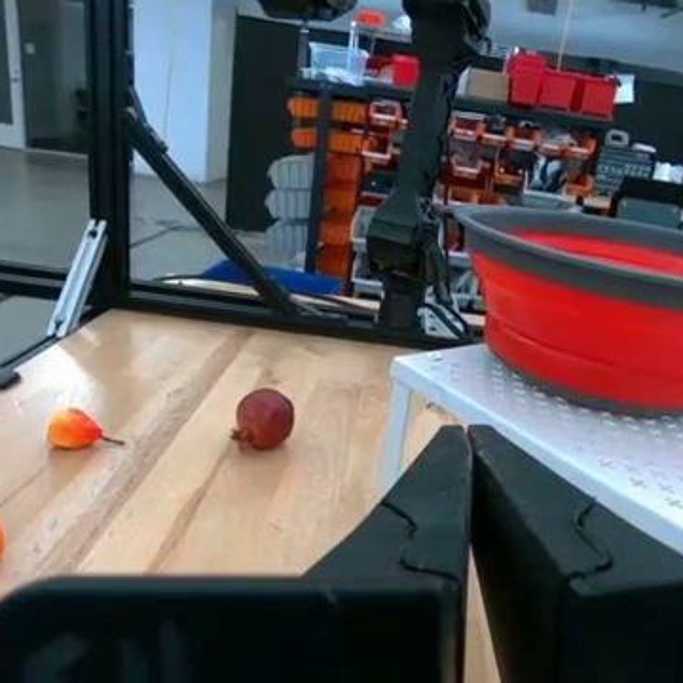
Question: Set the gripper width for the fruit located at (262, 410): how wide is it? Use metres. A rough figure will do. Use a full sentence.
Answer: The breadth of the fruit located at (262, 410) is about 0.04 m.

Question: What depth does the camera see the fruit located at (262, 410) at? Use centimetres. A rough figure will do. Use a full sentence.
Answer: The fruit located at (262, 410) has a depth from the camera of 49 cm.

